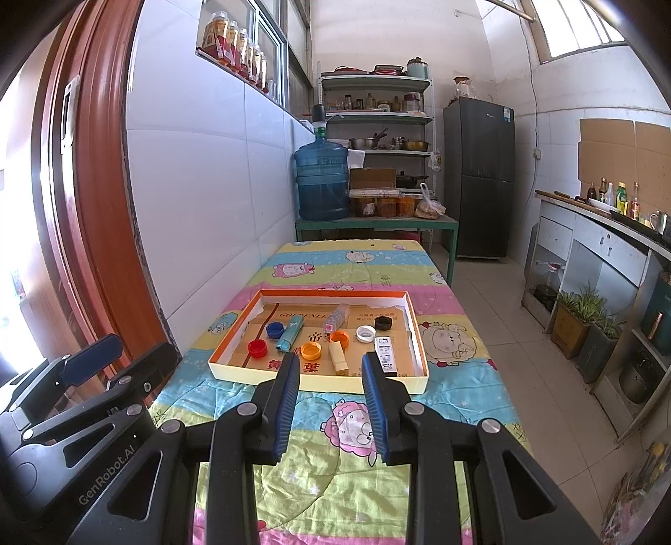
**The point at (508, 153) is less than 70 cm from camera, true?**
no

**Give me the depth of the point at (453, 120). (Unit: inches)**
66.7 in

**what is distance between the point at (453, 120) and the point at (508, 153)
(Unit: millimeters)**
564 mm

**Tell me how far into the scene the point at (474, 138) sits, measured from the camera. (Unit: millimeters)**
1625 mm

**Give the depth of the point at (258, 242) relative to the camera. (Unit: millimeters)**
756 mm

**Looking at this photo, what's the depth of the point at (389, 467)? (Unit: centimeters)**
22.2 cm

